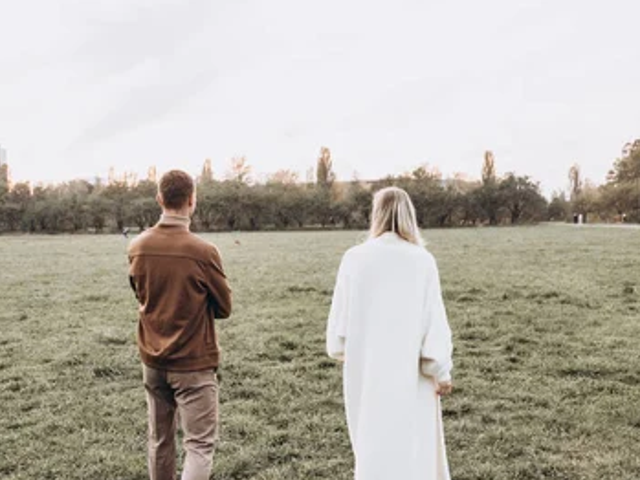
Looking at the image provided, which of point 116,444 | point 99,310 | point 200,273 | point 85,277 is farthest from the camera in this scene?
point 85,277

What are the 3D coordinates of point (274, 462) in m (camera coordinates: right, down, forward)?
(-0.43, 2.09, 5.63)

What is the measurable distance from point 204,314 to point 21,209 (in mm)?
76144

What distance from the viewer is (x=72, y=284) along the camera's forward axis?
18.8m

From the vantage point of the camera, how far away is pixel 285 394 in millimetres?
7637

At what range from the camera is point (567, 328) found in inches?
443

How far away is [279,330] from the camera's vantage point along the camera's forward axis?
37.8 feet

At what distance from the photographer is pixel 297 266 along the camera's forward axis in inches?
921

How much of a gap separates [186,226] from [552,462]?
394 cm

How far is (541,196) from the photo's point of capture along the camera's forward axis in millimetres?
78727

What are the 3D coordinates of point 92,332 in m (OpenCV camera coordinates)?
(-4.31, 1.76, 11.57)

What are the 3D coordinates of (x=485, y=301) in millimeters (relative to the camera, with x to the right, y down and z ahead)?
(3985, 1485, 14343)

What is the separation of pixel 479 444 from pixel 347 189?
7217 centimetres

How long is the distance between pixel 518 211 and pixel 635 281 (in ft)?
208

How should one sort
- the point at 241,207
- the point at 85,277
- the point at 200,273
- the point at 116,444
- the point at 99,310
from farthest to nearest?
the point at 241,207, the point at 85,277, the point at 99,310, the point at 116,444, the point at 200,273

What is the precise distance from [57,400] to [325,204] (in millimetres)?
66817

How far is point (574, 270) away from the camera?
2026cm

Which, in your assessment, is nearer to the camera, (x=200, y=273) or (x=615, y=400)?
(x=200, y=273)

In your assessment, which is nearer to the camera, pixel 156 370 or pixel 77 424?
pixel 156 370

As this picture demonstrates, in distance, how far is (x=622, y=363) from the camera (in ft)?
28.5

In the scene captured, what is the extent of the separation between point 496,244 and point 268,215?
4143 cm

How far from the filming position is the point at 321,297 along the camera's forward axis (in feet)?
51.1

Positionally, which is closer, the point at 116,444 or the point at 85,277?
the point at 116,444
